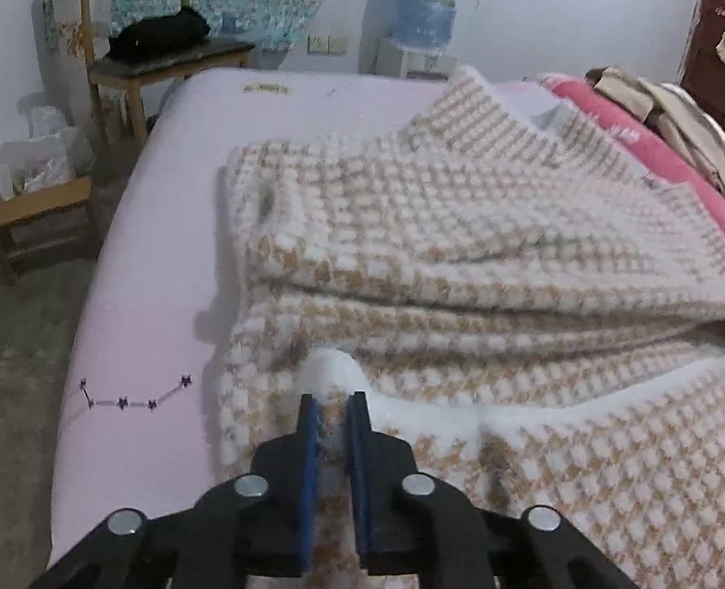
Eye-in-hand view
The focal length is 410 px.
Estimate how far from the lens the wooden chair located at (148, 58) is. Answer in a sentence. It's roughly 82.9 cm from the lens.
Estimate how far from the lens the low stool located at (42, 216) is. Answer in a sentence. It's roughly 71.4 cm from the lens.
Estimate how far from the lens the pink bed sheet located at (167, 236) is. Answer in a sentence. It's roughly 22.7 cm from the lens.
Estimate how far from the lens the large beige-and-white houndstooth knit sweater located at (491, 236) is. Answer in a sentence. It's roughly 21.0 cm from the lens.
